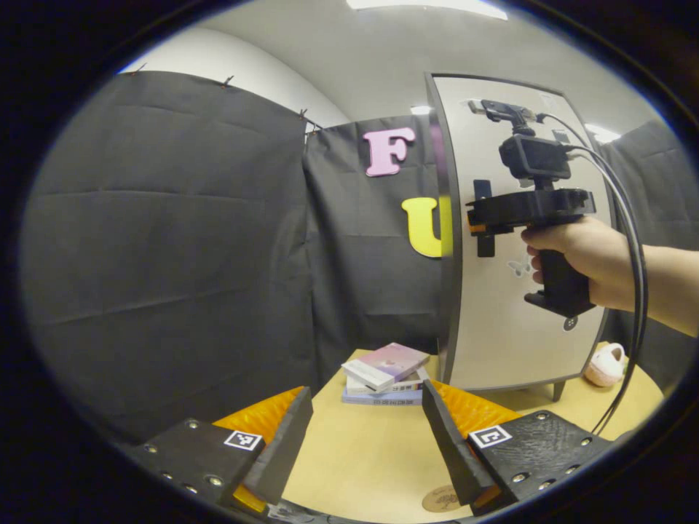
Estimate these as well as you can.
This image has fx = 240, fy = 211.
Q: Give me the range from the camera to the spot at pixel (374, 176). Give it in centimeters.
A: 111.5 cm
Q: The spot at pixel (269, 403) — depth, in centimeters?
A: 10.4 cm
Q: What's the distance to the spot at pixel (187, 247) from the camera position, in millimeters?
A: 646 mm
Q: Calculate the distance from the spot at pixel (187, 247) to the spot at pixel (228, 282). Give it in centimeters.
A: 22.0 cm
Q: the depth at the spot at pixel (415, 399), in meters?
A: 0.516 m
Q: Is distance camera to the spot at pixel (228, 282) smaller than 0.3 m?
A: nope
